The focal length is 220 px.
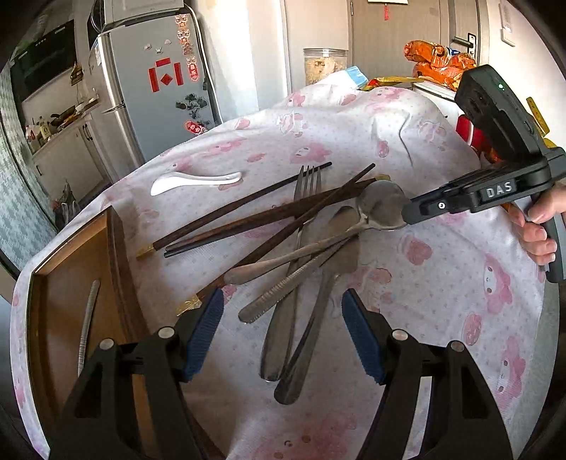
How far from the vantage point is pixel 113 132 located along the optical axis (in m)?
0.61

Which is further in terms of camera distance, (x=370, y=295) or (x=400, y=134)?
(x=400, y=134)

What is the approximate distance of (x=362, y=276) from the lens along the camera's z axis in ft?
0.51

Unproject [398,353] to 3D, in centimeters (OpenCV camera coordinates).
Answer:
(4.5, 4.5, 6.5)

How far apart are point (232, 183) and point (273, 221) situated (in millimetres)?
87

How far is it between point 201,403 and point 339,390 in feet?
0.28

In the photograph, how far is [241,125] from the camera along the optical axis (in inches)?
14.62

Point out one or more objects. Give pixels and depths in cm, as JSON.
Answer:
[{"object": "round steel spoon", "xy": [382, 209], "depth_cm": 18.1}]

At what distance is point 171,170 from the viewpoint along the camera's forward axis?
0.29 meters

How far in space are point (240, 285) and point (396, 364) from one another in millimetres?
122

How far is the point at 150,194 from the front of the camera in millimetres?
253

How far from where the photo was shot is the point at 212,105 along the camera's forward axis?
788 millimetres

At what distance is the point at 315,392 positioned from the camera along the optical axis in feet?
0.34

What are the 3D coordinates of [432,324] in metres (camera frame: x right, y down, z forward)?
(0.110, 0.065, 0.120)

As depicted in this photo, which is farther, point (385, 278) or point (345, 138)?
point (345, 138)

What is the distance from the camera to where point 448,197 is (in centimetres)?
13.2

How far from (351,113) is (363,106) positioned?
2.1 centimetres

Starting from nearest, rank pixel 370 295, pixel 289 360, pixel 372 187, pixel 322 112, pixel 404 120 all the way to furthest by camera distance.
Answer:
pixel 289 360
pixel 370 295
pixel 372 187
pixel 404 120
pixel 322 112
